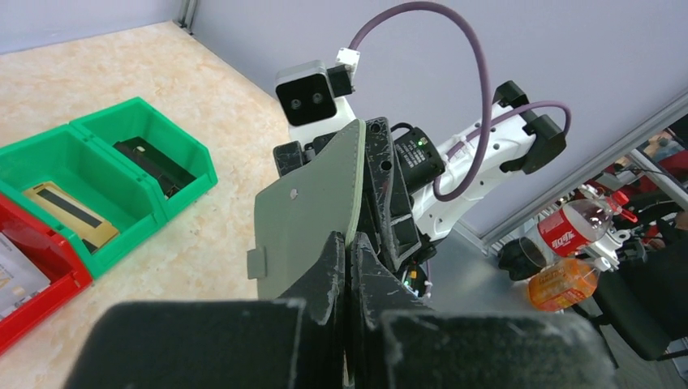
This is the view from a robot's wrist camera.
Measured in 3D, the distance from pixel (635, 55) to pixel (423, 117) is 428mm.
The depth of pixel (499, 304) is 858mm.
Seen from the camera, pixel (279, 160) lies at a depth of 268mm.
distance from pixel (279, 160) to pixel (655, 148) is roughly 1354mm
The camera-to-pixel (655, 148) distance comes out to 1121mm.
